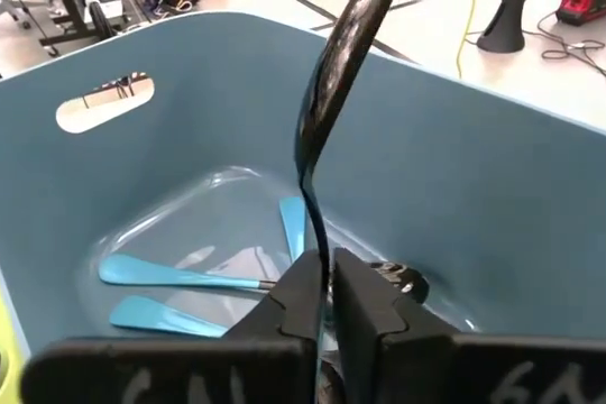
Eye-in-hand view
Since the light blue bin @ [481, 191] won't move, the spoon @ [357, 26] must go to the right in the image to meet it.
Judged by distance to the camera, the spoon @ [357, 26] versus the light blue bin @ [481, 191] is closer.
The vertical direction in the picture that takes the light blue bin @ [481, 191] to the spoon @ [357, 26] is up.
